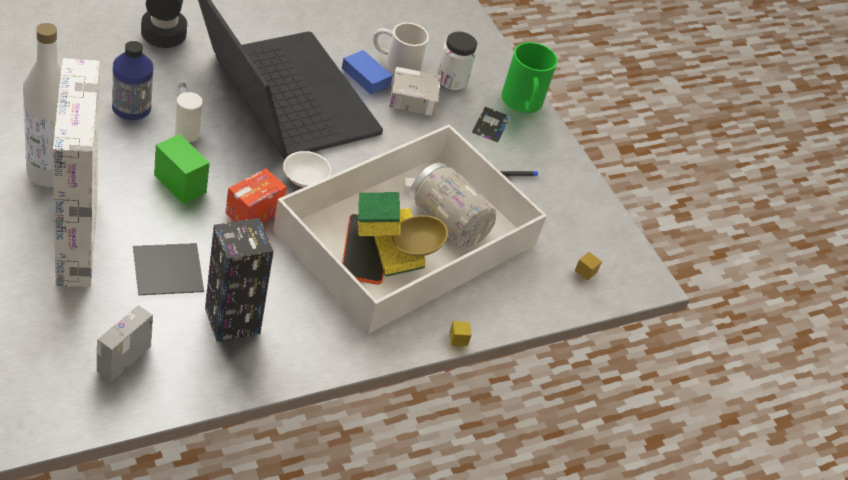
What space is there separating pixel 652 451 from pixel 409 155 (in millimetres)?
1160

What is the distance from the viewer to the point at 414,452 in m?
2.961

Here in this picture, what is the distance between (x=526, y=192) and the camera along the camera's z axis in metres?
2.376

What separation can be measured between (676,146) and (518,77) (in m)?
1.518

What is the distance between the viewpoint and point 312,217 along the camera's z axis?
2227 millimetres

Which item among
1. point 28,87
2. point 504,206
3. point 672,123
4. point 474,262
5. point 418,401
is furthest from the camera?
point 672,123

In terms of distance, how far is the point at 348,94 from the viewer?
244.9 cm

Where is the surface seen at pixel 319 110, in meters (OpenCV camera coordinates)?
(-0.192, -0.238, 2.401)

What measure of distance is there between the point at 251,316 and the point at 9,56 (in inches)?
29.76

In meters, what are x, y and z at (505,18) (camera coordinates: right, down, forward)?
(0.260, -0.706, 4.158)

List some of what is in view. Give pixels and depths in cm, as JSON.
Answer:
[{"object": "box", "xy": [367, 72], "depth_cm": 247.9}, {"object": "bowl", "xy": [421, 235], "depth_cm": 217.0}]

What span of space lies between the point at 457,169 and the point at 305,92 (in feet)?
1.056

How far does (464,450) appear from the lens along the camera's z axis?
2.991m

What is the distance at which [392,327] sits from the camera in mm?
2099

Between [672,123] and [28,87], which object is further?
[672,123]

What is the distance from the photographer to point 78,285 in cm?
203.1

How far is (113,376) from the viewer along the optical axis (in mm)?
1921

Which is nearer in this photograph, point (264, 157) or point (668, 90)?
point (264, 157)
